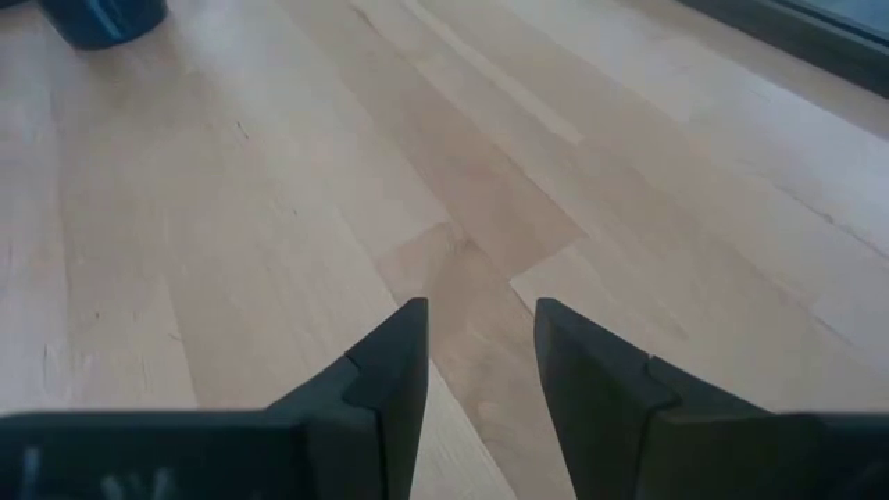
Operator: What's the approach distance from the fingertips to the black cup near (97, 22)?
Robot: ~12.0 in
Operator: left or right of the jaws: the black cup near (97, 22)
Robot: left
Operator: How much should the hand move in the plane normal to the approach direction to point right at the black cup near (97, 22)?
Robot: left: 11.5 in, up: 4.0 in
